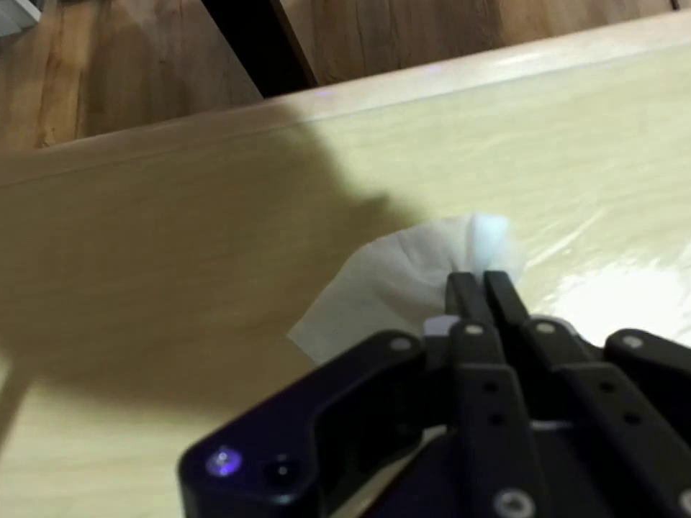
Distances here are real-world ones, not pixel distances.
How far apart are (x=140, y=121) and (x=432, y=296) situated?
4.143 feet

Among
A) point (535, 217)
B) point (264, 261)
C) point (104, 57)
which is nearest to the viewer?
point (535, 217)

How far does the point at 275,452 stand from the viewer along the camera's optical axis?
0.090 m

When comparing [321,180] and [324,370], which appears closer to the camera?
[324,370]

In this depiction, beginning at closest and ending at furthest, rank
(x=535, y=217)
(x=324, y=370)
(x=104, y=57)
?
1. (x=324, y=370)
2. (x=535, y=217)
3. (x=104, y=57)

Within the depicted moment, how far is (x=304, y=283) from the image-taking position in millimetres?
193

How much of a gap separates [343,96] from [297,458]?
163 mm

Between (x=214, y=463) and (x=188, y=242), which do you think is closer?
(x=214, y=463)

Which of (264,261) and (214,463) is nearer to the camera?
(214,463)

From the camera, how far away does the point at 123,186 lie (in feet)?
0.750

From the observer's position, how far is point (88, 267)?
8.59 inches

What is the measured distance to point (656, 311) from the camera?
0.160m

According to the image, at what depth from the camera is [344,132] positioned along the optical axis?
211mm

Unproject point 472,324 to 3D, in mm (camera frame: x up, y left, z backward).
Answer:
(-17, -32, -130)

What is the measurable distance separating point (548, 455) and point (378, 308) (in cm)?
9.7

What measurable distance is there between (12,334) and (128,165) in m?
0.080

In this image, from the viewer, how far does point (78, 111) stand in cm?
134.0

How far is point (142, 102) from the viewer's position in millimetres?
1302

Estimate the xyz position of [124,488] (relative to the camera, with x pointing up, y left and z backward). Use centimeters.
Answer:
(-7.7, 7.3, -18.3)

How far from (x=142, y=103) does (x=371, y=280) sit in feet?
4.195

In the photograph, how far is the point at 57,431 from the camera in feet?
0.645

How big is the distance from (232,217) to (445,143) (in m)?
0.087

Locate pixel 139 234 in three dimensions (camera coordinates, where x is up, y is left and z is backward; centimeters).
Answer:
(1.0, 8.2, -21.8)
